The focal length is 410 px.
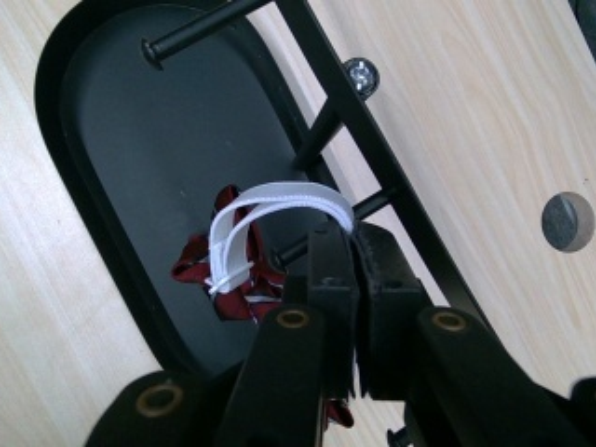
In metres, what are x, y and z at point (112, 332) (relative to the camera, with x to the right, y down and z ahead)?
(-0.129, 0.076, 0.284)

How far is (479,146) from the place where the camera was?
1.049 ft

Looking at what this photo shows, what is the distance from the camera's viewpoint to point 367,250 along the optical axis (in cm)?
9.1

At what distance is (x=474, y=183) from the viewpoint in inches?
12.56

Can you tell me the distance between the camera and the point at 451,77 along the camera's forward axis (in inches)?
12.49

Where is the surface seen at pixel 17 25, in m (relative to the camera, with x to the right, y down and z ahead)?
(-0.193, -0.137, 0.281)

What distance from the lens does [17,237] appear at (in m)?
0.278

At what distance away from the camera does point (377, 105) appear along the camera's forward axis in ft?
1.016

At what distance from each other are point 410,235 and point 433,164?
223 mm

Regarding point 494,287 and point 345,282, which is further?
point 494,287

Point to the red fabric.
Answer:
[192,254]

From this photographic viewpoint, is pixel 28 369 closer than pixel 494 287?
Yes

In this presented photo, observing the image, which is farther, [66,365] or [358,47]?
[358,47]

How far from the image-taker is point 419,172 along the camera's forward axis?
0.314 m

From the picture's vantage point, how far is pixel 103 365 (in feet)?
0.927

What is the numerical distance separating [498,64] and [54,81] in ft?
1.085

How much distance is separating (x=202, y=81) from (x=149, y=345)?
19.1 cm
